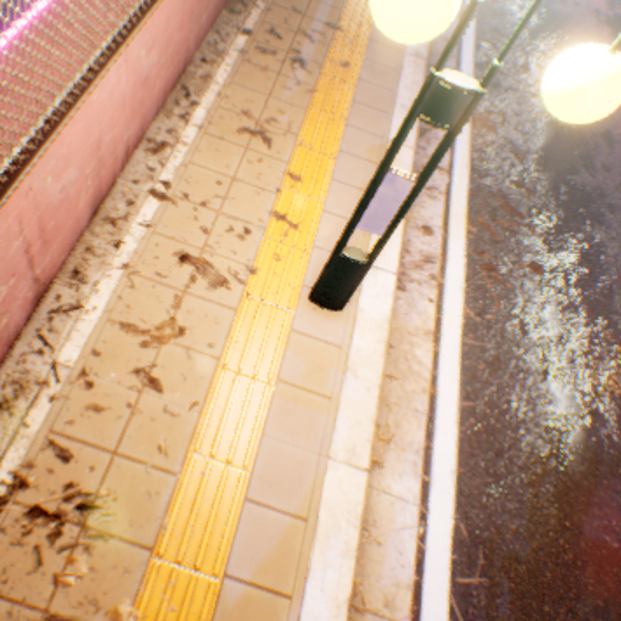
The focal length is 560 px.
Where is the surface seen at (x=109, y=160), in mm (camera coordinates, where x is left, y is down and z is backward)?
(1214, -907, -3193)

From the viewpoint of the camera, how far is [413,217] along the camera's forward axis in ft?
14.7

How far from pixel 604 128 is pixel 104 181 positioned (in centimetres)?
530

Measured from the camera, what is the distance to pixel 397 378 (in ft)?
12.0

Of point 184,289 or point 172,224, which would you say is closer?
point 184,289

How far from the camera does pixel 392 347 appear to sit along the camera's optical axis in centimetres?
378

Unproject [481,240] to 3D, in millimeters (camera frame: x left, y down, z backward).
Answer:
(-1347, -581, -4610)

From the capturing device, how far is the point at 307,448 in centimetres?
303

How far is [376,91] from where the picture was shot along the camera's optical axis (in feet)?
16.2

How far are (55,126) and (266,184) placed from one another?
1.90 meters

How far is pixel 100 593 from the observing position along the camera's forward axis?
2.41m

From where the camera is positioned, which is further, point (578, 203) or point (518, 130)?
point (518, 130)

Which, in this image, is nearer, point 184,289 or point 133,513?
point 133,513

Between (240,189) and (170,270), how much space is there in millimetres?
868

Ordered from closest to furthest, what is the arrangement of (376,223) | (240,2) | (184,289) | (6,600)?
(6,600) < (376,223) < (184,289) < (240,2)

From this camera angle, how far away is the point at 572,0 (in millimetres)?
7696

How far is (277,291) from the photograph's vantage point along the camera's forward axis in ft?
11.5

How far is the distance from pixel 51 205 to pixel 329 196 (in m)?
2.06

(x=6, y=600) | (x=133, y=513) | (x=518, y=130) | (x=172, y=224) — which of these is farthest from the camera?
(x=518, y=130)

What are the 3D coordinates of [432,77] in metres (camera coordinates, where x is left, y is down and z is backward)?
(-0.47, -0.92, -2.18)

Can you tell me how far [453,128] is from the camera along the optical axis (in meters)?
2.35

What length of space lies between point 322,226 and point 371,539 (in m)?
1.98

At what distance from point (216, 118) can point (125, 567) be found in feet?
10.2
